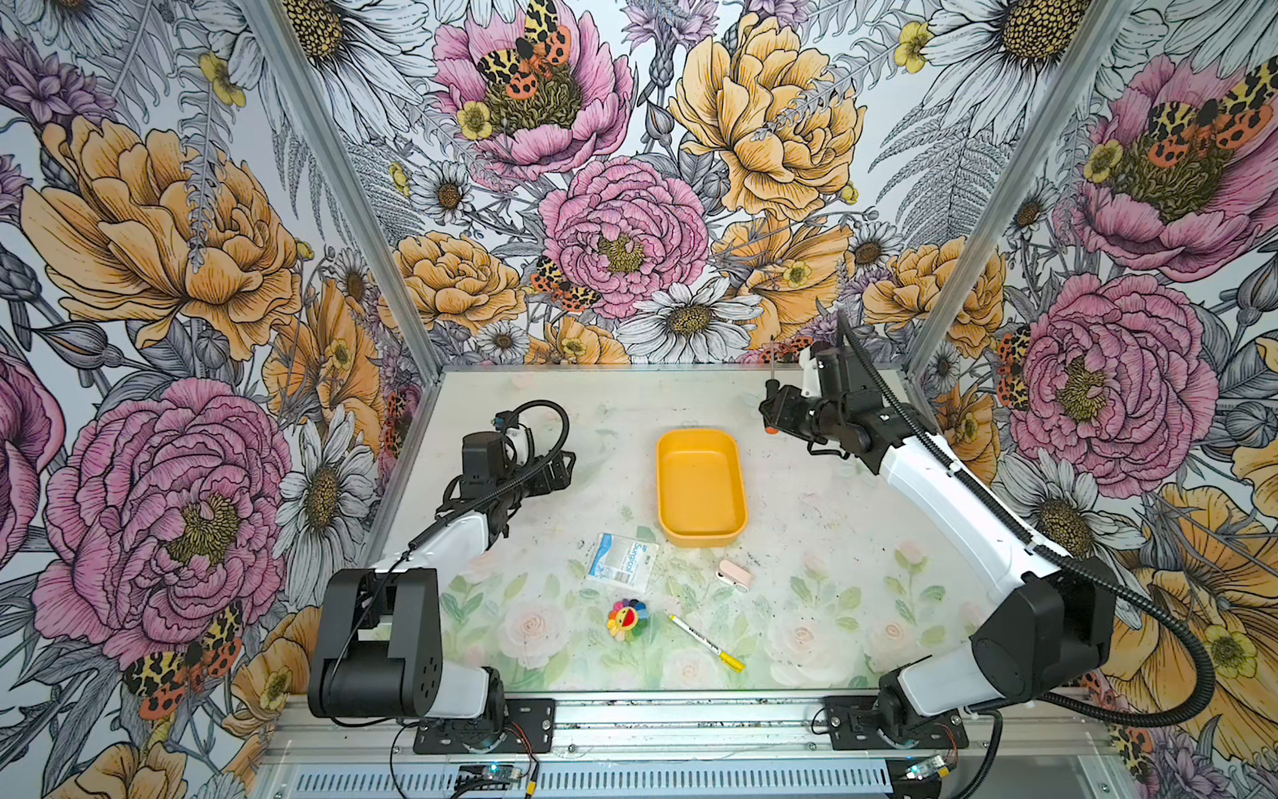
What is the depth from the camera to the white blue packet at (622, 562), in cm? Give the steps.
Actual size ≈ 8.7 cm
Edges: (615, 585), (629, 538)
Apparent size = √((629 - 615)² + (585 - 538)²) = 49 px
Focal length ≈ 510 px
Distance from the camera = focal length · actual size / apparent size = 510 · 8.7 / 49 = 90.6 cm
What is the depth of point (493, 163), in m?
0.908
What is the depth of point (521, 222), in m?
0.989
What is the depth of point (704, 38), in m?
0.773
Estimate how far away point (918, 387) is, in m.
1.265
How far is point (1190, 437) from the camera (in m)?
0.637
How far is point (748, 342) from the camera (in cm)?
122.0
